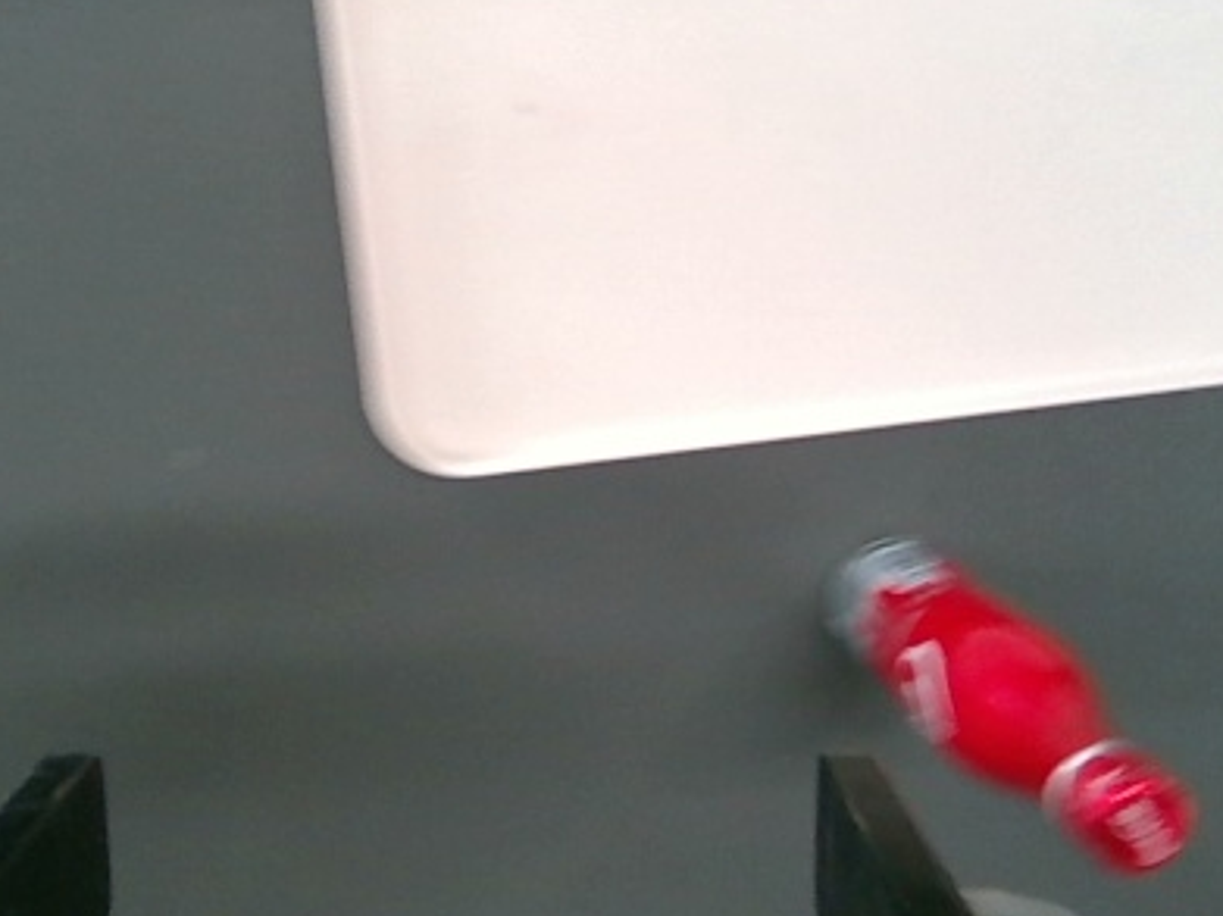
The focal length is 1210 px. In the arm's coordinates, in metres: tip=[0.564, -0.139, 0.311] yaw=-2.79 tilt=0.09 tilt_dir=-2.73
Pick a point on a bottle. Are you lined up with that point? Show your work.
Bottle: pixel (1011, 708)
Spot straight below the gripper: (431, 401)
Gap right in the picture ≈ 0.171 m
Gap up in the picture ≈ -0.080 m
Picture right, in the arm's axes = (cos(yaw), sin(yaw)) = (cos(-2.79), sin(-2.79)) = (-0.939, -0.344)
Picture up, in the arm's axes = (-sin(yaw), cos(yaw)) = (0.344, -0.939)
Move = gap right × picture right + gap up × picture up = 0.171 × (-0.939, -0.344) + (-0.080) × (0.344, -0.939) = (-0.188, 0.016) m
Target = tip + move = (0.564, -0.139) + (-0.188, 0.016) = (0.376, -0.123) m
Length of the move = √((-0.188)² + 0.016²) = 0.189 m
Lined up (within 0.02 m)? 0.189 ≥ 0.02, so no
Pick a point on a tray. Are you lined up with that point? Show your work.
Tray: pixel (811, 82)
Spot straight below the gripper: (431, 401)
Gap right in the picture ≈ 0.148 m
Gap up in the picture ≈ 0.119 m
Picture right, in the arm's axes = (cos(yaw), sin(yaw)) = (cos(-2.79), sin(-2.79)) = (-0.939, -0.344)
Picture up, in the arm's axes = (-sin(yaw), cos(yaw)) = (0.344, -0.939)
Move = gap right × picture right + gap up × picture up = 0.148 × (-0.939, -0.344) + 0.119 × (0.344, -0.939) = (-0.098, -0.163) m
Target = tip + move = (0.564, -0.139) + (-0.098, -0.163) = (0.466, -0.302) m
Length of the move = √((-0.098)² + (-0.163)²) = 0.190 m
Lined up (within 0.02 m)? 0.190 ≥ 0.02, so no
